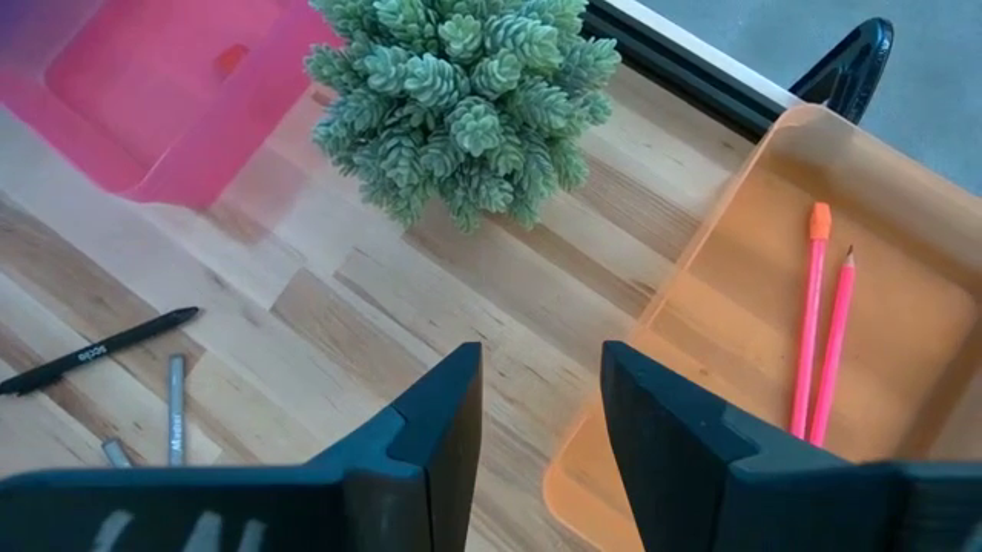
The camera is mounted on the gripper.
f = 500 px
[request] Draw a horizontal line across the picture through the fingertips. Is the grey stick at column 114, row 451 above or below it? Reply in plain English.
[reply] In the picture, the grey stick at column 114, row 451 is below the fingertips.
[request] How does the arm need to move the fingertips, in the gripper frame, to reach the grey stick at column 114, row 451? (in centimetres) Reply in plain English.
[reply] Expressed in the hand's own frame, the displacement to the grey stick at column 114, row 451 is 26 centimeters to the left, 16 centimeters down and 17 centimeters forward.
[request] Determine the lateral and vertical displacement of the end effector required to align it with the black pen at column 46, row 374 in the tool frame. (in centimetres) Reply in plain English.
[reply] The in-plane displacement from the gripper axis to the black pen at column 46, row 374 amounts to 31 centimeters to the left and 12 centimeters down.
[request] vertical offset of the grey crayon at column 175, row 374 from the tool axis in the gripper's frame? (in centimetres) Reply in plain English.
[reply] The gripper's vertical error to the grey crayon at column 175, row 374, expressed in its own frame, is 12 centimeters down.
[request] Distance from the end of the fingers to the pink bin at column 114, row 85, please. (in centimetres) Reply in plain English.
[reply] Measured from the fingertips, the pink bin at column 114, row 85 is 42 centimeters away.
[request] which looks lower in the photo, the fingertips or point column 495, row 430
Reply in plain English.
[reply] Point column 495, row 430 is lower in the photo.
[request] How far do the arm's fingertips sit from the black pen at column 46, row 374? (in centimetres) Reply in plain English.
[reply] The separation between the fingertips and the black pen at column 46, row 374 measures 39 centimeters.
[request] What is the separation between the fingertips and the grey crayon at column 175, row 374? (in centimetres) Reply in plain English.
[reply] The distance from the fingertips to the grey crayon at column 175, row 374 is 32 centimeters.
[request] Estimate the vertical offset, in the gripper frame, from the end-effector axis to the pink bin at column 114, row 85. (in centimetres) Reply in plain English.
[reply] The gripper's vertical error to the pink bin at column 114, row 85, expressed in its own frame, is 6 centimeters up.
